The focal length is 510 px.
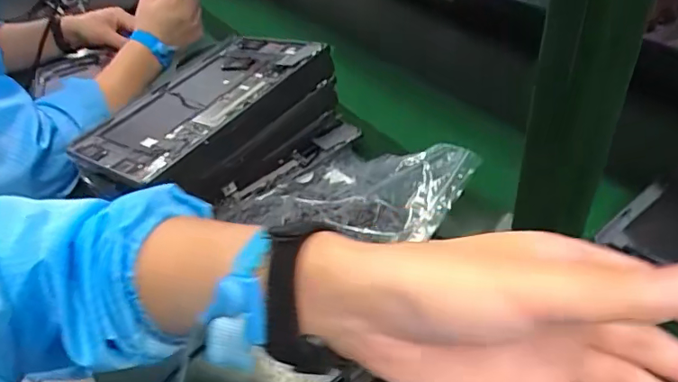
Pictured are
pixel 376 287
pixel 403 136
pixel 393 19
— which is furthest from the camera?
pixel 393 19

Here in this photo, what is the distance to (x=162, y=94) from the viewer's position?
0.570 metres

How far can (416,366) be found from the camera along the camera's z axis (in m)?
0.193

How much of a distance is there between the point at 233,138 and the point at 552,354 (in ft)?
1.157

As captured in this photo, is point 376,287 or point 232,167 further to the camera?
point 232,167

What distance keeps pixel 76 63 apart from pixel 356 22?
575mm

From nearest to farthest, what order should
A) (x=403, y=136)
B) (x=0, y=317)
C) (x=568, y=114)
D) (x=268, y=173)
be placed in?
(x=0, y=317) → (x=568, y=114) → (x=268, y=173) → (x=403, y=136)

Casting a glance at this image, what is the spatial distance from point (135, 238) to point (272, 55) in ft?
1.099

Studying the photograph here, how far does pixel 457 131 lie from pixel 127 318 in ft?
1.677

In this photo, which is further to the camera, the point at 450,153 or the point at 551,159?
the point at 450,153

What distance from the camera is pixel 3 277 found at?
0.259 m

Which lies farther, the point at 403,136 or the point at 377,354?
the point at 403,136

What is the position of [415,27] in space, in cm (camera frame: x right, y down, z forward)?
(15.2, -32.6, 100.7)

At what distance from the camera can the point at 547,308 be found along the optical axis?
0.542ft

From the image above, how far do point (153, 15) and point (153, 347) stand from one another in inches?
21.60

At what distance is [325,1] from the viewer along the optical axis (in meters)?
1.147

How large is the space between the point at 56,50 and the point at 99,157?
494 mm

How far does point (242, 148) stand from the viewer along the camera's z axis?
504mm

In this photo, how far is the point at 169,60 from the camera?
0.698 meters

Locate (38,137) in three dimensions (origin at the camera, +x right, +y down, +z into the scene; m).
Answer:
(-0.328, -0.059, 0.553)

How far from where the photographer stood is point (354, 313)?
194mm

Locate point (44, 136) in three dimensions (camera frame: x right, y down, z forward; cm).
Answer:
(-32.6, -6.0, 56.1)

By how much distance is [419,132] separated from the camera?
0.699m
